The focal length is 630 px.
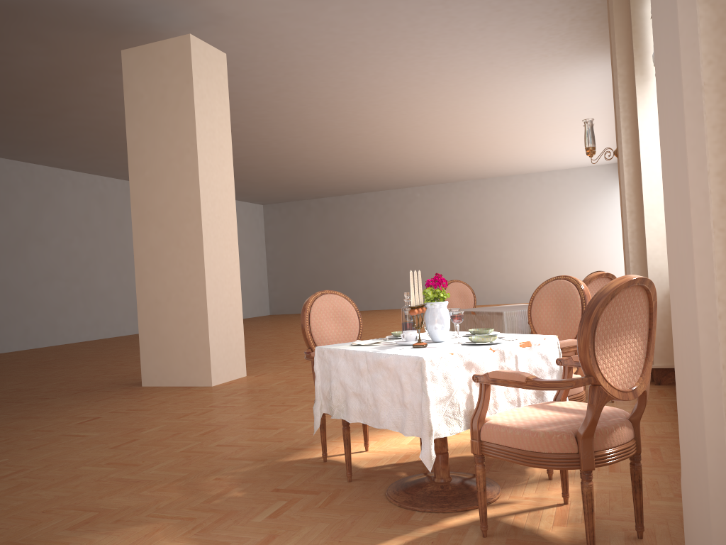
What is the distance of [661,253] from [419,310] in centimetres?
319

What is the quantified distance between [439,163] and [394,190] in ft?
14.3

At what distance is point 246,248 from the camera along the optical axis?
2164 centimetres

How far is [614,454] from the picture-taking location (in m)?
2.08

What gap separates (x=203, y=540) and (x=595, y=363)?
63.6 inches

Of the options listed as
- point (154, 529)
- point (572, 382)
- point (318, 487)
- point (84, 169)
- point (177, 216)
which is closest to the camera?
point (572, 382)

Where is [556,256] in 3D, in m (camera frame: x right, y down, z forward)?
(5.90, -0.72, 19.21)

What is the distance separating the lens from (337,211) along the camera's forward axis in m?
21.8

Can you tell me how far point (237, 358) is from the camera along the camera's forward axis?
6.88 m

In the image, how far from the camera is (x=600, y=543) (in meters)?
2.19

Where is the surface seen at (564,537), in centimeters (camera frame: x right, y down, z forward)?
(73, 93, 226)

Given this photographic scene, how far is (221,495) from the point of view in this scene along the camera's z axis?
297 cm

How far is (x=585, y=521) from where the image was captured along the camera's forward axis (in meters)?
2.05

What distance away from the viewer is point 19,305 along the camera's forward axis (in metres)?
13.2

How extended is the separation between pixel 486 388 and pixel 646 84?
12.4 ft

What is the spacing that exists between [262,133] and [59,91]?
4.05m

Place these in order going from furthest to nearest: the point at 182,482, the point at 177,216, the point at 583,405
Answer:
the point at 177,216 > the point at 182,482 > the point at 583,405

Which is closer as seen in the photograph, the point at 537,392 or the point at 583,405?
the point at 583,405

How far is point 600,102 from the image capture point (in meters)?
11.6

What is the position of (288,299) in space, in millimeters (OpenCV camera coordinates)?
(-2685, 705, 22564)

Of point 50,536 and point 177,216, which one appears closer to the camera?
point 50,536

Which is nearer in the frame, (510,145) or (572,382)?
(572,382)

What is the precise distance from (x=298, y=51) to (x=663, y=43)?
7283 millimetres
